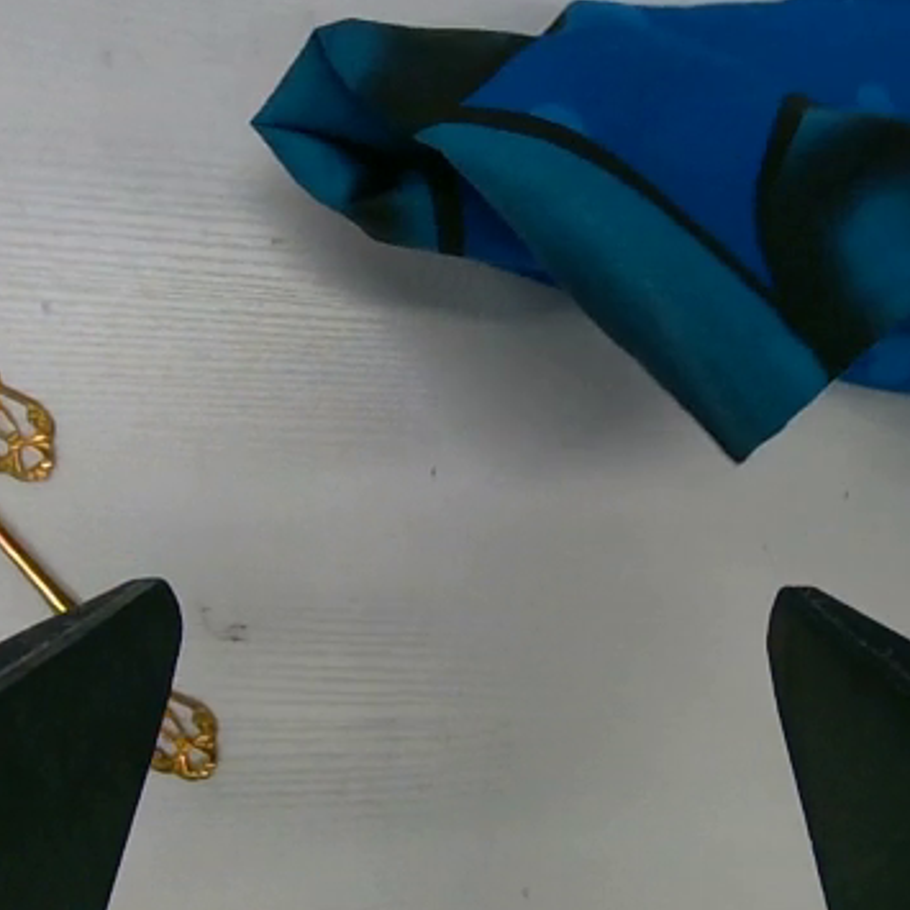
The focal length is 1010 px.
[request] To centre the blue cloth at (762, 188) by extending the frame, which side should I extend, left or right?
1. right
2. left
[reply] 1
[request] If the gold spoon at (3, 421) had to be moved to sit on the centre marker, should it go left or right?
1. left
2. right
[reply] 2
